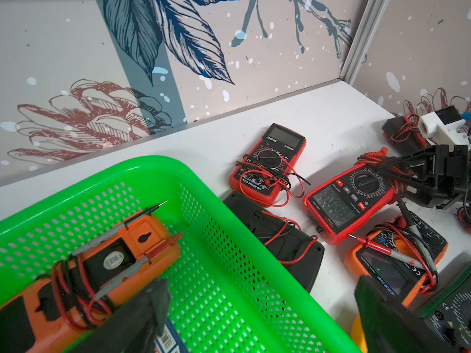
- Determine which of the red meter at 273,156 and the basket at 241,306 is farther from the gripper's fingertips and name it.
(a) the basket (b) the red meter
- b
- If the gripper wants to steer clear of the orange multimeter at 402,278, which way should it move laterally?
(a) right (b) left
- b
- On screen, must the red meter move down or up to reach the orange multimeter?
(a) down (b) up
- a
